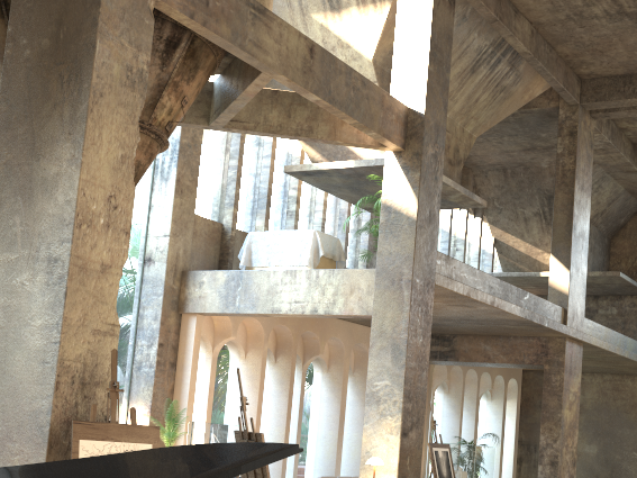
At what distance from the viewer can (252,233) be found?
16947 millimetres

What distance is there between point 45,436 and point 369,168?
1061cm

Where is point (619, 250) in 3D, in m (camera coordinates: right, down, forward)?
(8.96, 0.34, 29.07)

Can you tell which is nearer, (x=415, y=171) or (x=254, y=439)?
(x=254, y=439)

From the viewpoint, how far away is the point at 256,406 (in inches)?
705

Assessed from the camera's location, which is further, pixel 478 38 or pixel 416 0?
pixel 478 38

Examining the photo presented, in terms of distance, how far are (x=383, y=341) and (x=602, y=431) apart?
1655 cm

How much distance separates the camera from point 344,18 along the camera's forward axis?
55.3 ft

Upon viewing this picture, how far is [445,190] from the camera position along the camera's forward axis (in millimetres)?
18405

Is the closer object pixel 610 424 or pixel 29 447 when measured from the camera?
pixel 29 447

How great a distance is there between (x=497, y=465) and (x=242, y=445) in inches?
1071

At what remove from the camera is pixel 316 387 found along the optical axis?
198ft

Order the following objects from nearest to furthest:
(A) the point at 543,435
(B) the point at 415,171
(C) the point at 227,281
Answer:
1. (B) the point at 415,171
2. (C) the point at 227,281
3. (A) the point at 543,435

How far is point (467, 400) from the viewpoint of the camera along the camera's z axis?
26.3m

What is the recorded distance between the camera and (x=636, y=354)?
23957 millimetres

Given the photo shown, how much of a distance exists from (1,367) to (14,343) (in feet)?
0.72

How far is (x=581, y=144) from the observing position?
2098 cm

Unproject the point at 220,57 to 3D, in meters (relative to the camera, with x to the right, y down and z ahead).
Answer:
(-1.20, -2.22, 12.41)

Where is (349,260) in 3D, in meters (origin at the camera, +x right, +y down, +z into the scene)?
(2.05, 1.41, 63.80)

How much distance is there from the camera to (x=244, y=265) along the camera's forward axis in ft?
55.3

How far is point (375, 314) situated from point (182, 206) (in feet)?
14.5

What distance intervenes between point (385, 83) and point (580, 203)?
235 inches

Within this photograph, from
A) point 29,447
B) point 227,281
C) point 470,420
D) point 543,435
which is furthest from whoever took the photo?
point 470,420
